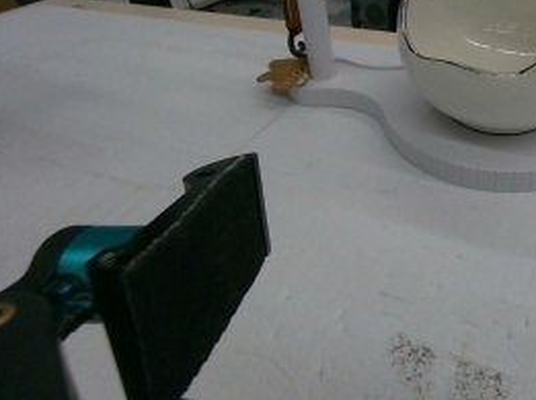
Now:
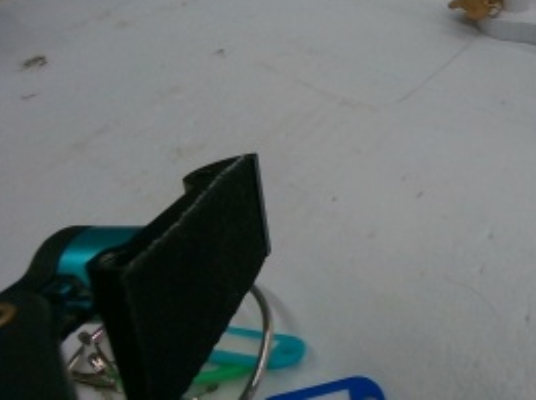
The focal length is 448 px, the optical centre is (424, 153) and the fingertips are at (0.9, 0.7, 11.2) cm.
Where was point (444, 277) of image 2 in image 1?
[236, 350]
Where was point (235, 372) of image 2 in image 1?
out of view
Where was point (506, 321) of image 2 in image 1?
[298, 381]
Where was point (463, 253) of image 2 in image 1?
[258, 320]
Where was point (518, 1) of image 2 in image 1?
[323, 69]
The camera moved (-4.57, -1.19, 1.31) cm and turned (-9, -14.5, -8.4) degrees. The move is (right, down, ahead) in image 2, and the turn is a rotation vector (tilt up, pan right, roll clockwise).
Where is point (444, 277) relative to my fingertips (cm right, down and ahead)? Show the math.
Match in image 1: (236, 350)
Lens distortion: small
Corrected for the turn = (236, 350) rotated by (9, 14.5, 8.4) degrees = (346, 242)
Parallax in x = 346 - 444 = -98 px
Pixels from centre = 346 - 424 = -78 px
Depth = (focal length · move right - pixels from centre · move ahead) / parallax = (448 · (-4.57) - (-78) · 1.31) / (-98) = (-2047.36 - (-102.18)) / (-98) = -1945.18 / (-98) = 19.8 cm
Right of the camera = (x - centre x) · depth / focal length = (444 - 424) · 19.8 / 448 = 0.9 cm
Down from the camera = (y - centre y) · depth / focal length = (277 - 153) · 19.8 / 448 = 5.5 cm
Offset = (right, down, depth) - fingertips = (0.9, 5.5, 19.8) - (0.9, 0.7, 11.2) = (0.0, 4.8, 8.6) cm
Is that point where the fingertips would close? no
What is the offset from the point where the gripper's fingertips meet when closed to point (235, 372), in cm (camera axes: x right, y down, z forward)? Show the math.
Match in image 1: out of view, so can't triangulate
Depth ≈ 16.9 cm
Right of the camera ≈ -7.2 cm
Down from the camera ≈ 8.4 cm
Offset = (right, down, depth) - fingertips = (-7.2, 8.4, 16.9) - (0.9, 0.7, 11.2) = (-8.1, 7.7, 5.7) cm
Is that point where the fingertips would close? no
